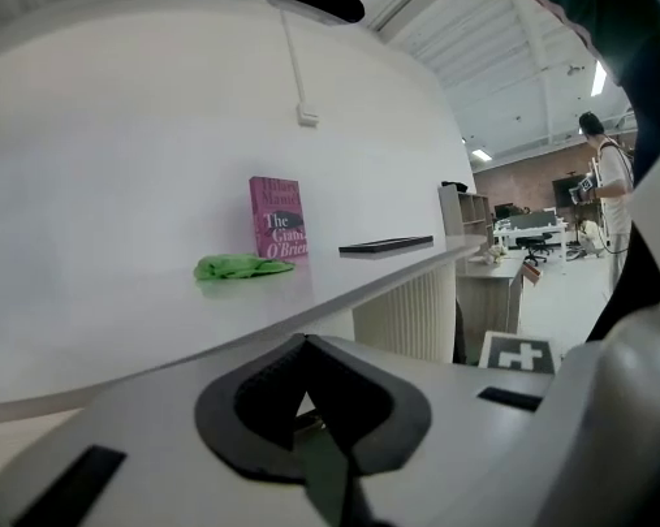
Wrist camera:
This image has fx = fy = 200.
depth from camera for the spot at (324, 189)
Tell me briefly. Roughly 71.6 cm from the viewpoint.
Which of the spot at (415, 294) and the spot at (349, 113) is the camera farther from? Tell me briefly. The spot at (349, 113) is the farther one.
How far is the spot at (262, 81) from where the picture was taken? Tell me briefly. I'd estimate 55.3 cm.
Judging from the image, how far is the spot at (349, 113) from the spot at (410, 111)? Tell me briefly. Somewhere around 67.2 cm.
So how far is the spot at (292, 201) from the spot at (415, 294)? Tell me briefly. Looks like 41.1 cm.
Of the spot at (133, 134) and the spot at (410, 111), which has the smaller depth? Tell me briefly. The spot at (133, 134) is the nearer one.
